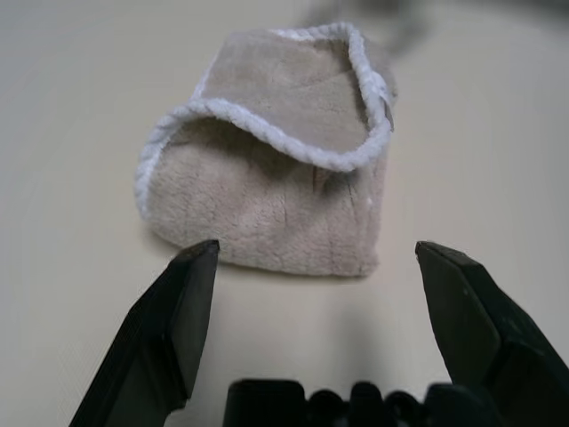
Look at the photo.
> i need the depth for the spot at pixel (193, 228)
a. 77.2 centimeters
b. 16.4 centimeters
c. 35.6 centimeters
b
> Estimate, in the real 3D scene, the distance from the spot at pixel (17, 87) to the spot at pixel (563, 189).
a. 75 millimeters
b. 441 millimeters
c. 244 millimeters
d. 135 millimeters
b
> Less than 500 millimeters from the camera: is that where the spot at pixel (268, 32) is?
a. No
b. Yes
b
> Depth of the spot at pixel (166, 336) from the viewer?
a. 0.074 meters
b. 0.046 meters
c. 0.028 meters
a
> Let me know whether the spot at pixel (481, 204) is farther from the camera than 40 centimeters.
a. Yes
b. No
b
